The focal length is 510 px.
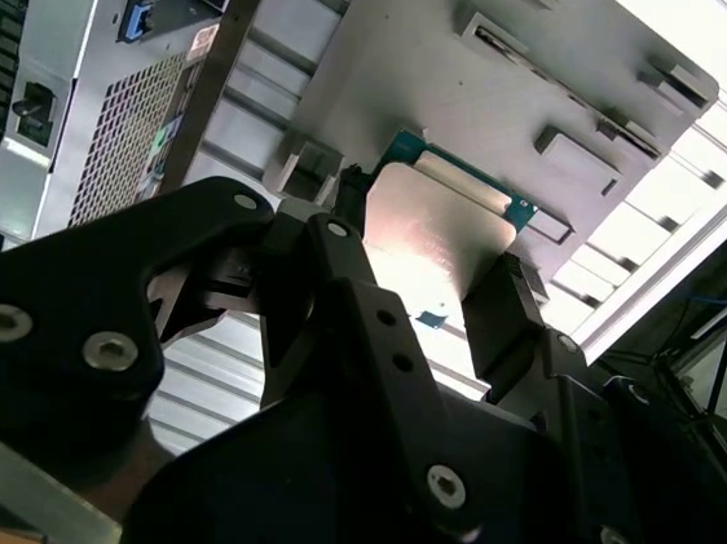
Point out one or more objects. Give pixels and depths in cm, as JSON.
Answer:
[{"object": "cpu", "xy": [434, 240], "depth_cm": 14.8}]

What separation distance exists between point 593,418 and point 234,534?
66 mm

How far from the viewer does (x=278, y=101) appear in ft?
1.057

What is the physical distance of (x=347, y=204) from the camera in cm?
13.8

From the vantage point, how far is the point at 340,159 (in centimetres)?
32.9

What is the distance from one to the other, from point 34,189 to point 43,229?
2.0cm

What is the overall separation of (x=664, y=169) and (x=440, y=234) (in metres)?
0.263

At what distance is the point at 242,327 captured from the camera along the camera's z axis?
0.416 metres

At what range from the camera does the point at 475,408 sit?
0.287ft

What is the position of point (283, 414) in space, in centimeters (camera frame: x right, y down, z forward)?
(-1.1, 2.0, 7.3)

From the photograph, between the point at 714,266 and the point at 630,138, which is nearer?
the point at 630,138

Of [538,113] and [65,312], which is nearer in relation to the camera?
[65,312]

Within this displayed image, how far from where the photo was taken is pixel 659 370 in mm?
1270

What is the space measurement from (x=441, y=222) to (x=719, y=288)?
145.7 centimetres

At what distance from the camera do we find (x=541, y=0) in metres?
0.261

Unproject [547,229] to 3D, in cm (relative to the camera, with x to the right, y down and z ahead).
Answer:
(12.5, -2.9, 34.3)

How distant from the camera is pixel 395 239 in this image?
0.146 m
